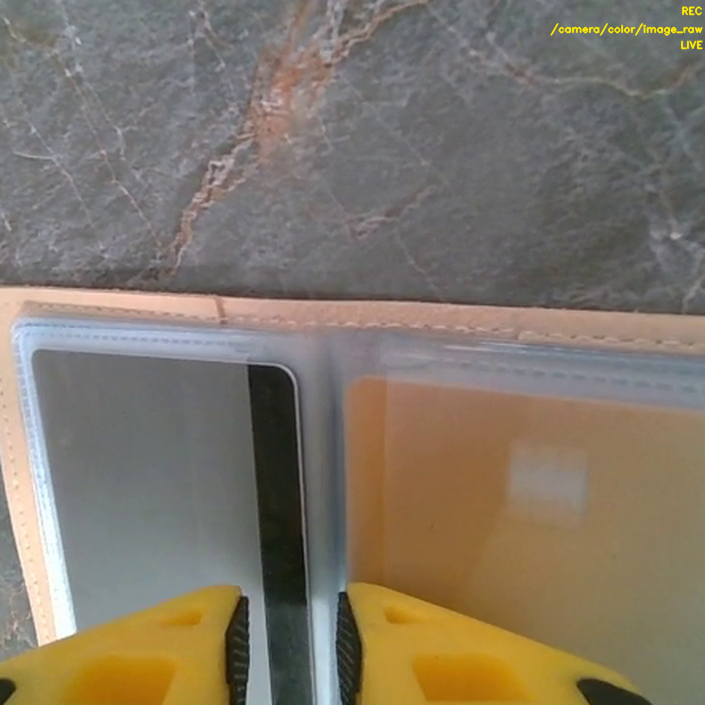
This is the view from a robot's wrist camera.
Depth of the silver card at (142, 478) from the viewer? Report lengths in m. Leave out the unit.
0.112

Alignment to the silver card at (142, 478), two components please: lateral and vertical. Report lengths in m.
left by 0.027 / up by 0.007

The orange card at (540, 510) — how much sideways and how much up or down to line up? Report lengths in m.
right by 0.031 / up by 0.023

